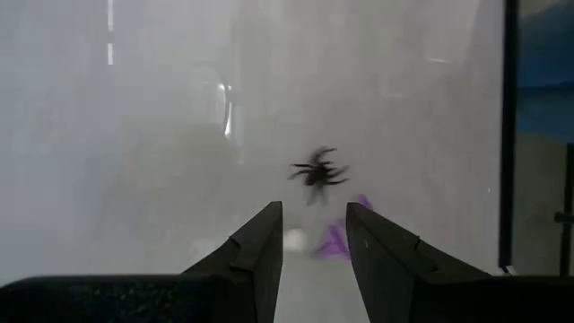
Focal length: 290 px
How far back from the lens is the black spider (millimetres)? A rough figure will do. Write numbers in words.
One hundred seventy-three millimetres
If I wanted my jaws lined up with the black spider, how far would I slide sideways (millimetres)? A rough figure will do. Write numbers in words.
Nine millimetres to the right
